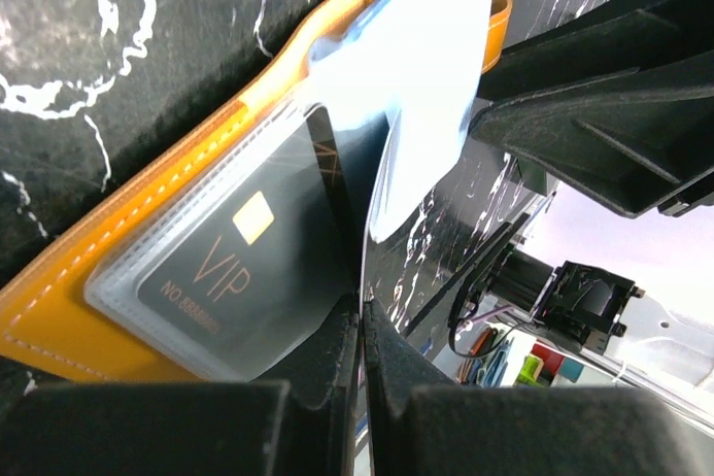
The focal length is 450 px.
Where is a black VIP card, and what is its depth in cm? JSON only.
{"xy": [248, 283], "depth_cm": 10.7}
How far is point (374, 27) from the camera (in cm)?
10.6
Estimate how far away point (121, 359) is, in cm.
8.9
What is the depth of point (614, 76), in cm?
14.9
